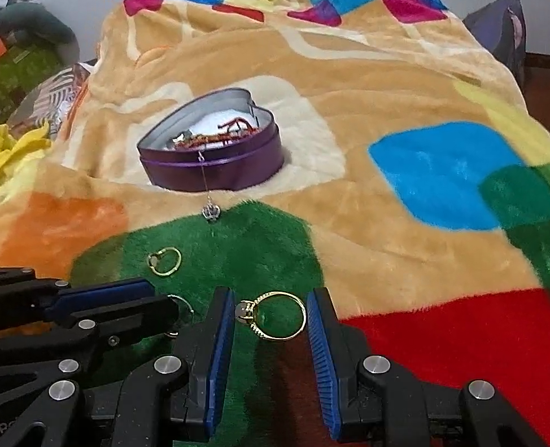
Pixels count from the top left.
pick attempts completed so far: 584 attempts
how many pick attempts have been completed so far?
584 attempts
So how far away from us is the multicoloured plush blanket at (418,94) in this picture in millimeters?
256
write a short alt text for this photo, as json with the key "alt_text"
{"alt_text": "black gripper fingers around a small gold ring on a colourful blanket, with a purple bowl of jewellery behind"}
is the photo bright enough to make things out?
yes, it's well lit
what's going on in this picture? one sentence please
a black gripper is reaching for a small ring on a patchy multicoloured blanket, with a couple more rings nearby and a purple container holding some jewellery.
